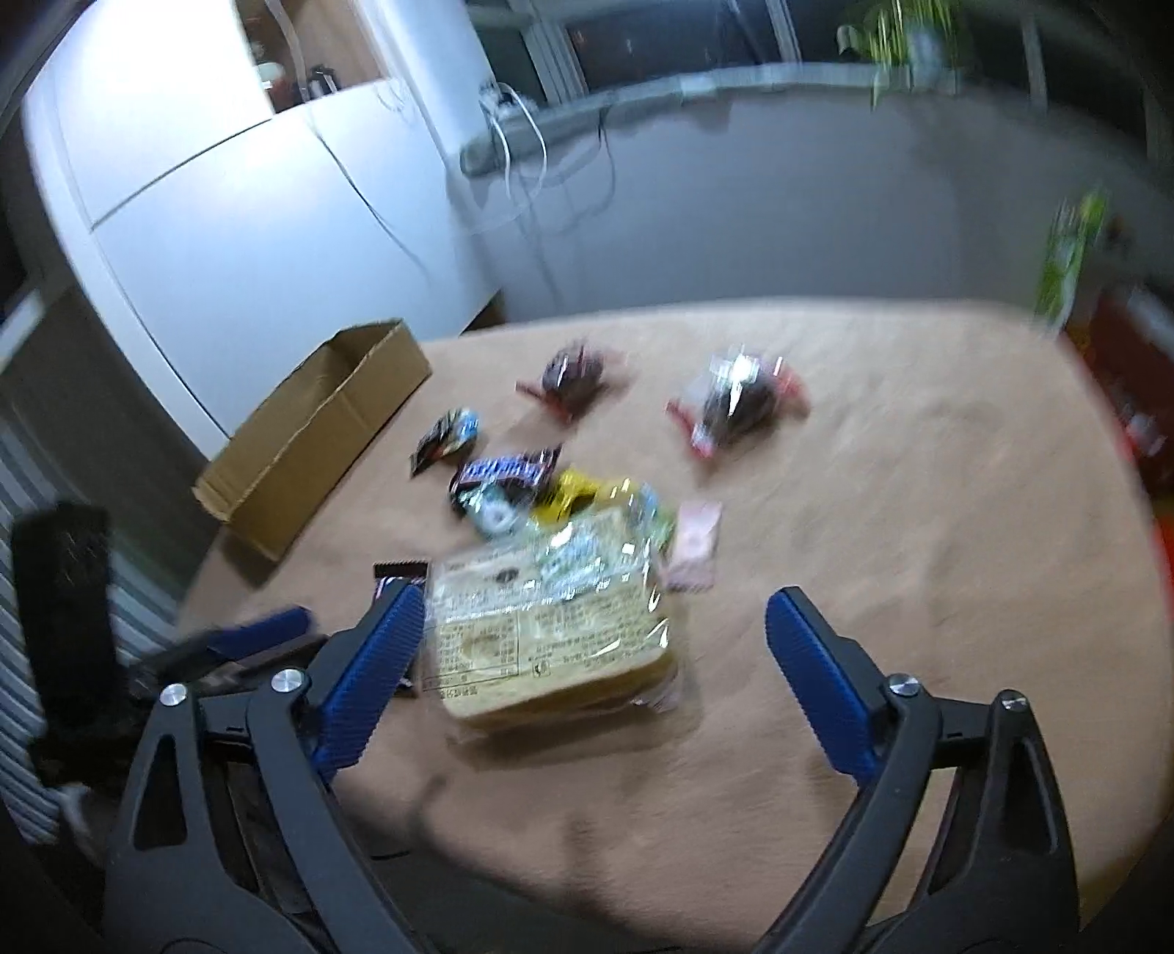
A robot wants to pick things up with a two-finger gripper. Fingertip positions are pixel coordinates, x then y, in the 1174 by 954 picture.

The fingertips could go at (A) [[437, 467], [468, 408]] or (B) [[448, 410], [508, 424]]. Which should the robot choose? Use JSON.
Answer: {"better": "A", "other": "slips"}

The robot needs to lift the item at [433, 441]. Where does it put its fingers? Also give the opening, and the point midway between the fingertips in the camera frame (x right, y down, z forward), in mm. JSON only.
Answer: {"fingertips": [[412, 444], [491, 431]], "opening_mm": 79, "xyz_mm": [-112, -21, 344]}

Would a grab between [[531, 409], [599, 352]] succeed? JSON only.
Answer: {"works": true}

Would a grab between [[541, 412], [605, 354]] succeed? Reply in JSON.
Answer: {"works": true}

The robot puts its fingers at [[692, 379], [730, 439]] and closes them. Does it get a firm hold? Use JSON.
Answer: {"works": false, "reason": "slips"}

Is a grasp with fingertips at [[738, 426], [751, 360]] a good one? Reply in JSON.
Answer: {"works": false, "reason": "slips"}

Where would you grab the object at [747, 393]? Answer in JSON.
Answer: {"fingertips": [[693, 369], [781, 427]]}

